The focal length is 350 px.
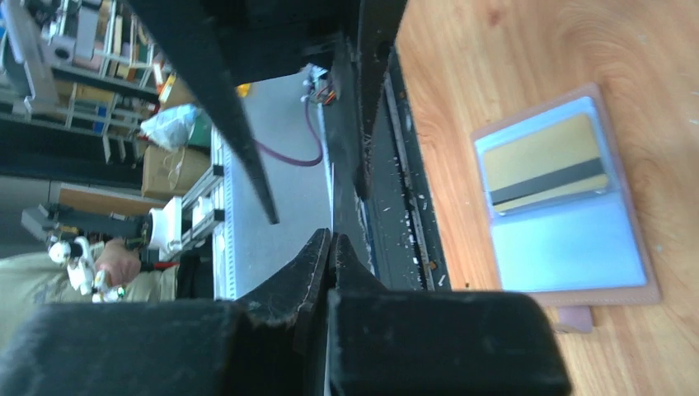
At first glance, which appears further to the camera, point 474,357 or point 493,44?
point 493,44

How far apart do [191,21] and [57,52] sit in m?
0.829

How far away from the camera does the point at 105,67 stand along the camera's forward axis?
3959mm

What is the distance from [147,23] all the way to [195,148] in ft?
11.377

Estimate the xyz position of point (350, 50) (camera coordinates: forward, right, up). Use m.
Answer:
(0.140, 0.002, 0.058)

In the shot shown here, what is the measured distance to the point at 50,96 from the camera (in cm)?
63.2

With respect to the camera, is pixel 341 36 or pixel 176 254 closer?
pixel 341 36

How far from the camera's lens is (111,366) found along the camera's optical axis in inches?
1.19

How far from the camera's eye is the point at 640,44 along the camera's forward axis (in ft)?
0.799

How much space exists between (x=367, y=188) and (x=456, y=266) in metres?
0.193

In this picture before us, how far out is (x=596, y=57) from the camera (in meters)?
0.263

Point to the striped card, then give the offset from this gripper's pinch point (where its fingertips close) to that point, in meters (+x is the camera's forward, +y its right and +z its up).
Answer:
[544, 161], offset (0.126, 0.161, 0.045)

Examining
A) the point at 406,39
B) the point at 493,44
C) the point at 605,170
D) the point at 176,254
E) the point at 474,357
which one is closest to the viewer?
the point at 474,357

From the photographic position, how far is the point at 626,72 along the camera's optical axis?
0.814 feet

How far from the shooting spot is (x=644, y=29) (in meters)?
0.243

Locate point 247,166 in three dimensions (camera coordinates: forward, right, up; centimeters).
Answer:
(15.7, -4.4, 1.3)

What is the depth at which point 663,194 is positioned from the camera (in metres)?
0.225

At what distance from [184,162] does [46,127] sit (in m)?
2.227
